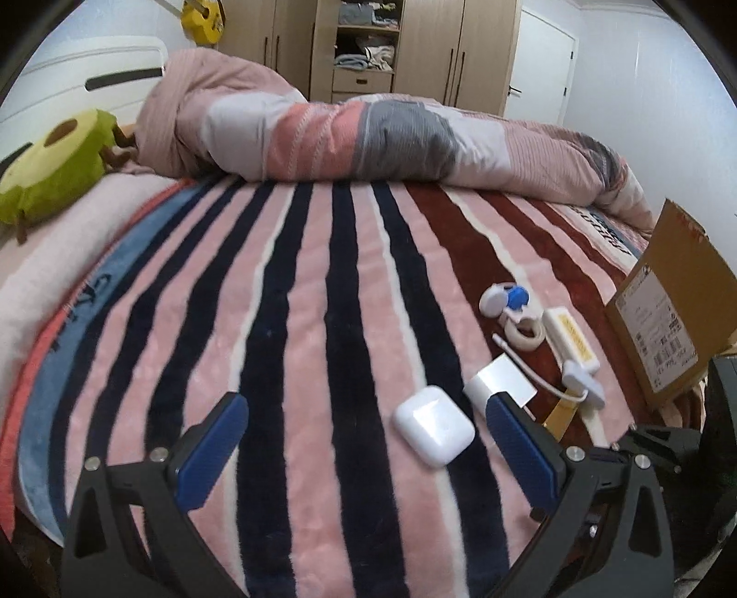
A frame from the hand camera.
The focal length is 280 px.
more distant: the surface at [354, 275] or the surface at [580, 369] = surface at [354, 275]
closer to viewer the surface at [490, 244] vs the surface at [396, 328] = surface at [396, 328]
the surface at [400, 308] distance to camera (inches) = 10
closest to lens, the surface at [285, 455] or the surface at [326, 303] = surface at [285, 455]
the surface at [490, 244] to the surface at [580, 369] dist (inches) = 8
